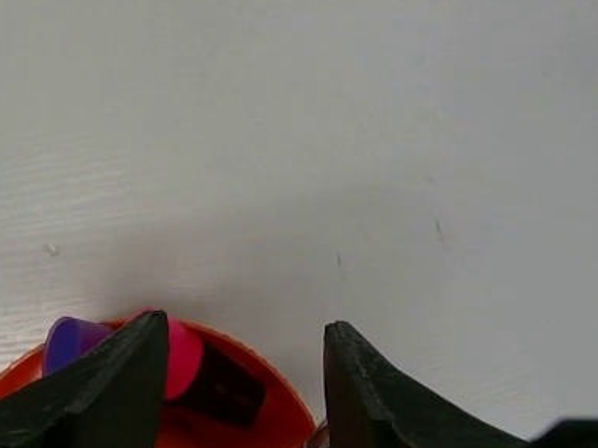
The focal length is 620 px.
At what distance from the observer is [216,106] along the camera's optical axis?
34.0 centimetres

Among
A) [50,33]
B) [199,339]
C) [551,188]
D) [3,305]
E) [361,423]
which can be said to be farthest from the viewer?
[551,188]

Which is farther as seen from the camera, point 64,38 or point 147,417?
point 64,38

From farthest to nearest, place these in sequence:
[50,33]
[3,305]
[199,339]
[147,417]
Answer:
[50,33]
[3,305]
[199,339]
[147,417]

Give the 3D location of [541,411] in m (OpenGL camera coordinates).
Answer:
(0.144, -0.112, -0.365)

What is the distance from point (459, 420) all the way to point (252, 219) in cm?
25.8

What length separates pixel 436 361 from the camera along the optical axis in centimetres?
35.3

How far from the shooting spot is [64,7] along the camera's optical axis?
12.85 inches

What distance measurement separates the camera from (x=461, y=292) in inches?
14.26

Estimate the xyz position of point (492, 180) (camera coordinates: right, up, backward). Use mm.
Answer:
(116, 26, -377)

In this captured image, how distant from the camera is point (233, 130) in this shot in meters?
0.341

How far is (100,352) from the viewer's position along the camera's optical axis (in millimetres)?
112

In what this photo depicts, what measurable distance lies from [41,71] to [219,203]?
4.57 inches

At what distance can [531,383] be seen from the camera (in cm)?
36.6

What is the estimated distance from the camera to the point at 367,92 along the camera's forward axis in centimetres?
36.4

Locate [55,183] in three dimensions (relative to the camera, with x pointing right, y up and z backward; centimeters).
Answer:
(-12.6, 2.1, -31.3)

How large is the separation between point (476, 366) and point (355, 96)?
172mm

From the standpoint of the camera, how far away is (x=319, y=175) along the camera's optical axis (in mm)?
350

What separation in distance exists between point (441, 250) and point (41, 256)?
222 millimetres

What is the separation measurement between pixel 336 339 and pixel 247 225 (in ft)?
0.703

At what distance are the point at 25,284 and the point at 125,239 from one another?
55 mm

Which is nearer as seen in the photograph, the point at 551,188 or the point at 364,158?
the point at 364,158

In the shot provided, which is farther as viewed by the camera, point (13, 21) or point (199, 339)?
point (13, 21)
